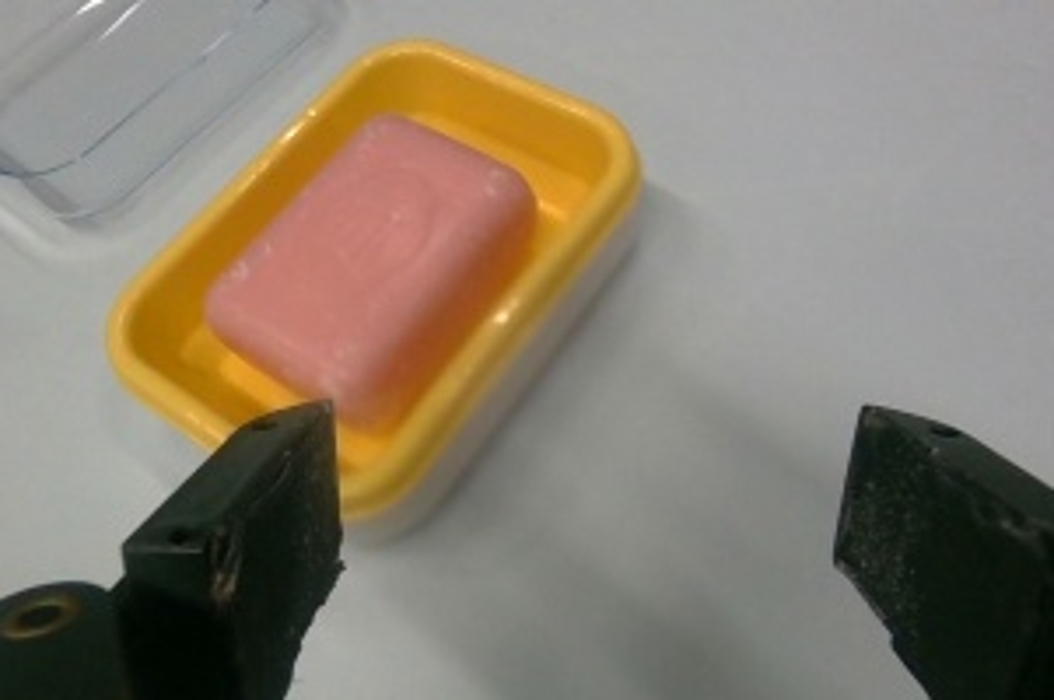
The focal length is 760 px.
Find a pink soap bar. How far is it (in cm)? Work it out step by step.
Position in the image: (372, 271)
Endpoints: (282, 380), (472, 152)
Size in the image = sqrt((472 - 282)^2 + (380 - 152)^2) = 297 px
True size ≈ 7.5 cm
Depth = focal length * true size / size in the image = 760 * 7.5 / 297 = 19.2 cm
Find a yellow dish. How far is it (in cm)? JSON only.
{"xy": [534, 127], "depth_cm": 21.1}
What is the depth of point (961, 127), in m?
0.230
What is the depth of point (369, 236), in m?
0.185
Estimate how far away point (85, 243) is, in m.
0.249
